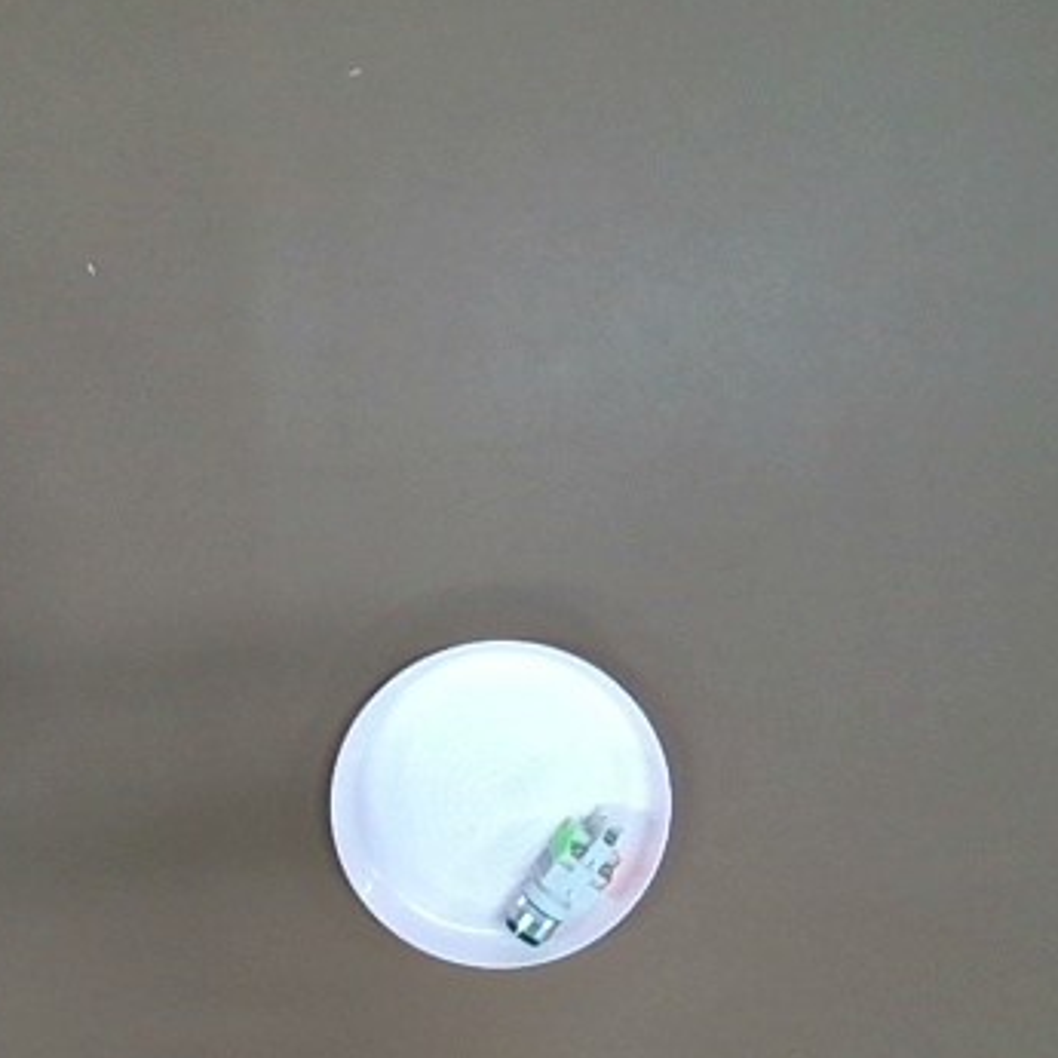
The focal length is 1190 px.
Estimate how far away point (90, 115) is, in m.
0.601
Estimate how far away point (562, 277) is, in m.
0.610
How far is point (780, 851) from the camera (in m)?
0.662
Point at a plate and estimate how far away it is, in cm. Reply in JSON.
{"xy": [498, 743], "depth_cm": 65.0}
